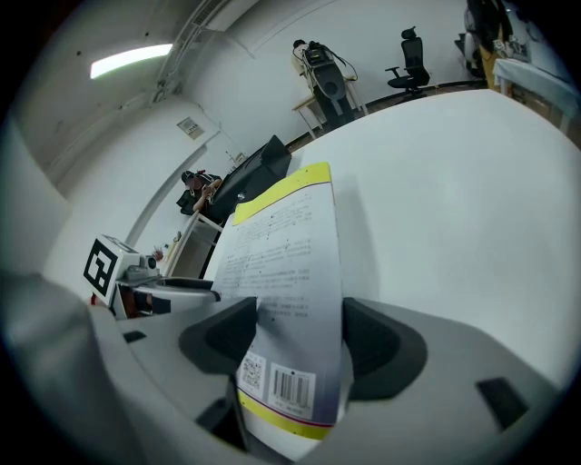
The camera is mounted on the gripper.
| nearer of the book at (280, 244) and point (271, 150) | The book at (280, 244). |
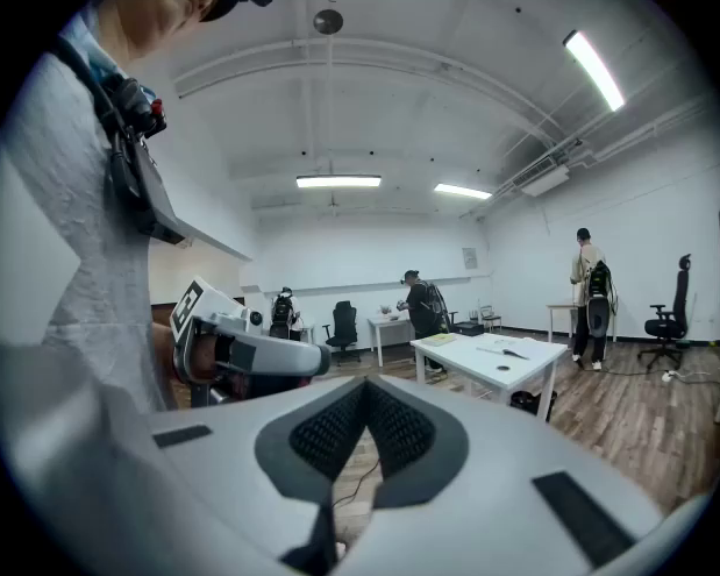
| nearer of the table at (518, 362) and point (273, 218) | The table at (518, 362). |
